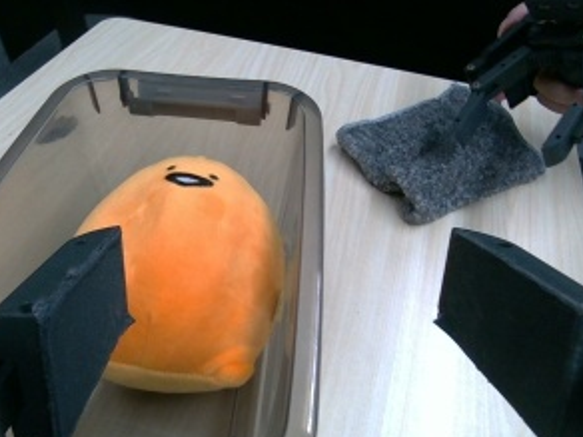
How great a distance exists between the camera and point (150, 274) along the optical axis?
20.2 centimetres

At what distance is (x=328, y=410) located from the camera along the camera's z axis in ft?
0.893

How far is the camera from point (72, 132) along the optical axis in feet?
0.859

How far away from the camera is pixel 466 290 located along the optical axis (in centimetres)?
9.6

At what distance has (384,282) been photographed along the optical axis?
34.0 centimetres

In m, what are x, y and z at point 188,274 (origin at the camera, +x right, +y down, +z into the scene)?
(-0.050, 0.027, 0.207)

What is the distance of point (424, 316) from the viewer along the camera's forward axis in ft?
1.062

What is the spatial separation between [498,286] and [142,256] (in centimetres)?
16.4

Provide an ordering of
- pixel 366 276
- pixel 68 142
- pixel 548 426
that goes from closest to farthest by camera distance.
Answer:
1. pixel 548 426
2. pixel 68 142
3. pixel 366 276

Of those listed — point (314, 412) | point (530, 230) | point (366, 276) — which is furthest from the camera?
point (530, 230)

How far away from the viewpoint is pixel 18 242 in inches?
8.62

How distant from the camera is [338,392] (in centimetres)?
28.0

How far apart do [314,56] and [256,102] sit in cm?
31.1

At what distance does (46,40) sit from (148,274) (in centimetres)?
203.6

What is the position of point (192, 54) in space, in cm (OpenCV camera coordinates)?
(-12.5, -20.7, 54.0)

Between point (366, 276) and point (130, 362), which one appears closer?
point (130, 362)

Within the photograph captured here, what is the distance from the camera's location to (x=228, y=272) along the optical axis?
0.219 metres

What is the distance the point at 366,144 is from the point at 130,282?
272mm

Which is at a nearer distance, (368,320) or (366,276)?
(368,320)

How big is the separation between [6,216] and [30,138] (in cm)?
4.6

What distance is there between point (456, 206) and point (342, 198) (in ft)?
0.319

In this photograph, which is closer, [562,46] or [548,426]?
[548,426]

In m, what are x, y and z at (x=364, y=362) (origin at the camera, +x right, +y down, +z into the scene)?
(0.048, 0.096, 0.296)
